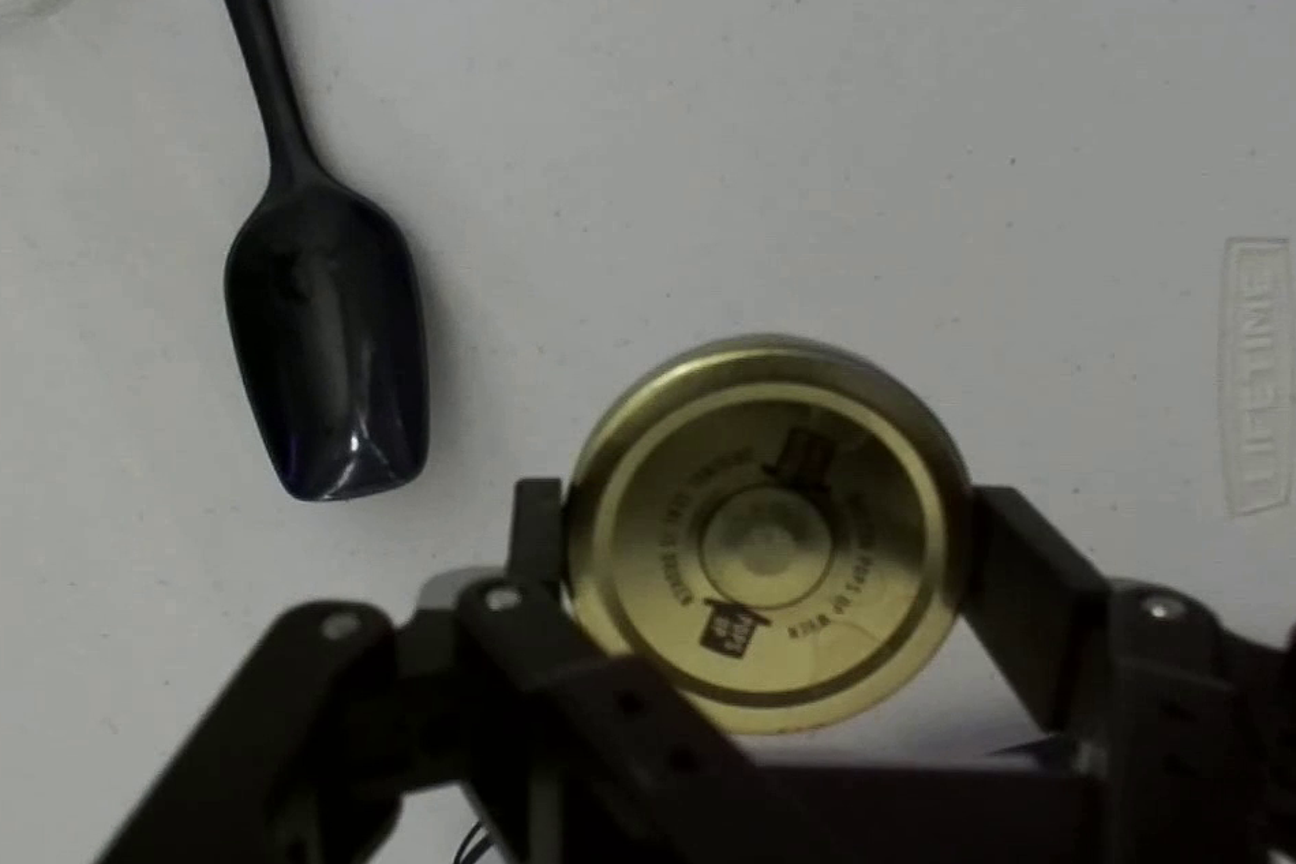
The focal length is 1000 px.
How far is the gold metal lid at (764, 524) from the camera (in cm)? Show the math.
True span ≈ 6.4 cm
Endpoints: (604, 416), (940, 642)
Apparent span = sqrt((940 - 604)^2 + (642 - 416)^2) = 405 px
Depth = focal length * true span / apparent span = 1000 * 6.4 / 405 = 15.8 cm
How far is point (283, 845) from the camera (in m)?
0.083
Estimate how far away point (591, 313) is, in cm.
28.2
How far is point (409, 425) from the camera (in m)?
0.269
